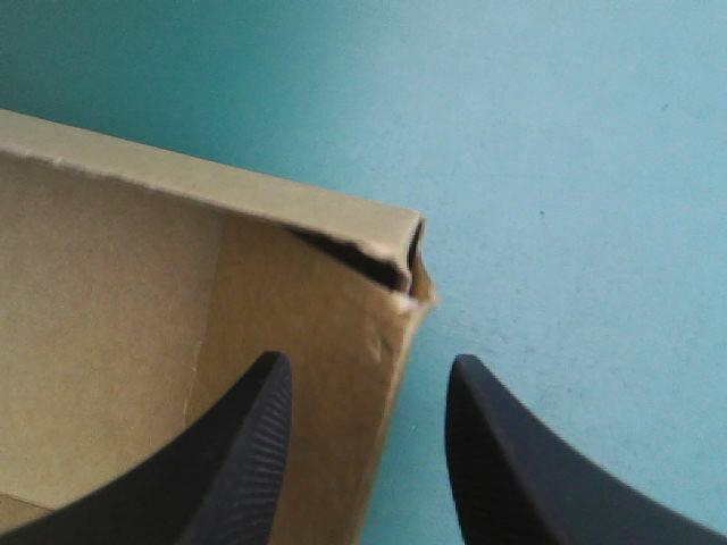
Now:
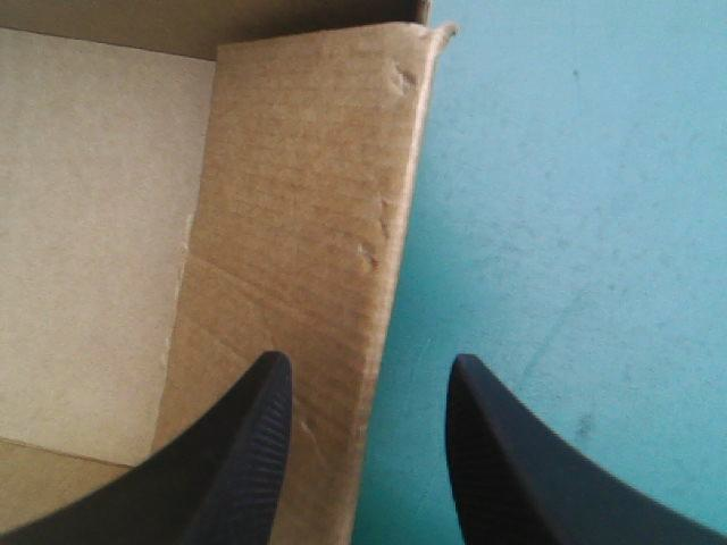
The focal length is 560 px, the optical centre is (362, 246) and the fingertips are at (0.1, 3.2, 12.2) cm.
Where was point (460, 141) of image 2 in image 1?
[448, 258]
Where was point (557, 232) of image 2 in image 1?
[525, 339]
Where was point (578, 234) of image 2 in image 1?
[543, 343]
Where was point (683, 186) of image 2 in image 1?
[627, 310]
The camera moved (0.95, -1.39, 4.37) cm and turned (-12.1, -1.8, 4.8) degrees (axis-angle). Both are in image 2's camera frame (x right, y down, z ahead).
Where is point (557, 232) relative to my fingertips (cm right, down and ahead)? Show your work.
In image 1: (525, 339)
Lens distortion: small
Without the rotation = (525, 339) rotated by (12.1, 1.8, -4.8) degrees = (545, 206)
Disparity in y = 206 - 232 = -26 px
Pixels from centre = 206 - 246 = -40 px
Depth = (focal length * move down - pixels from centre * move ahead) / disparity = (560 * (-1.39) - (-40) * 4.37) / (-26) = (-778.4 - (-174.8)) / (-26) = -603.6 / (-26) = 23.2 cm
Right of the camera = (x - centre x) * depth / focal length = (557 - 362) * 23.2 / 560 = 8.1 cm
Down from the camera = (y - centre y) * depth / focal length = (232 - 246) * 23.2 / 560 = -0.6 cm
From the fingertips = (right, down, depth) - fingertips = (8.1, -0.6, 23.2) - (0.1, 3.2, 12.2) = (8.0, -3.8, 11.0) cm
Between the fingers? no
